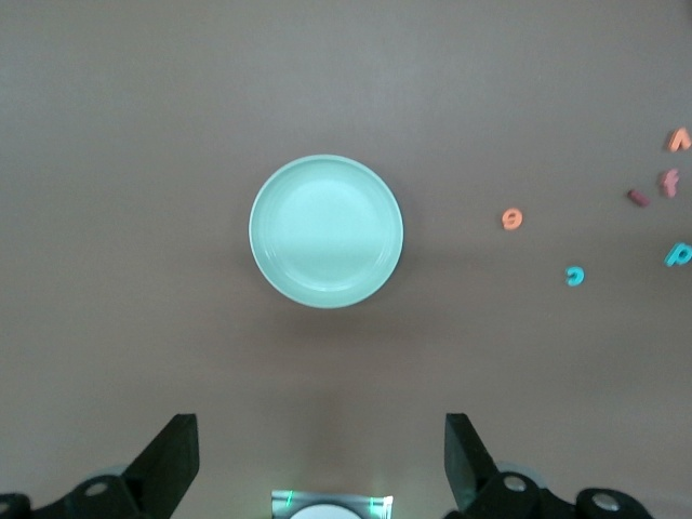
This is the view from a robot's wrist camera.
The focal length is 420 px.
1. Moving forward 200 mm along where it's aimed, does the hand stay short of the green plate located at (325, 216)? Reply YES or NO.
YES
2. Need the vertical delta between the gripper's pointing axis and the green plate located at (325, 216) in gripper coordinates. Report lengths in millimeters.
up: 90 mm
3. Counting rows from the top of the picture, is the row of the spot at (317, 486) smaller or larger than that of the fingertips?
larger
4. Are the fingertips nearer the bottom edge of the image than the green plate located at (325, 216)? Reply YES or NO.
YES
